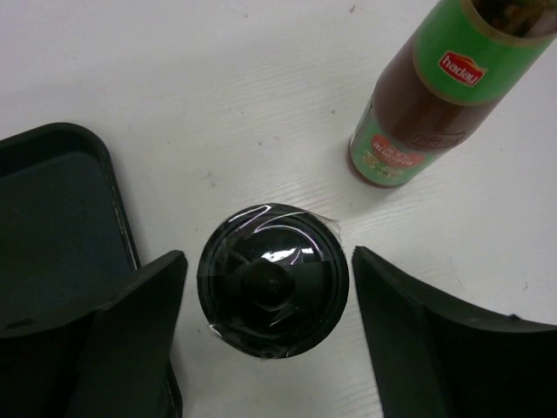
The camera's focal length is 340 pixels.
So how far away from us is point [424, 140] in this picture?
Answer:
The depth is 15.8 centimeters.
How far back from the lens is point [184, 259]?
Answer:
It's about 14.9 centimeters away.
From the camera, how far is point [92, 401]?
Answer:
About 7.6 centimeters.
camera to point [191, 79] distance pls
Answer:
The camera is 27.0 centimeters from point [191, 79].
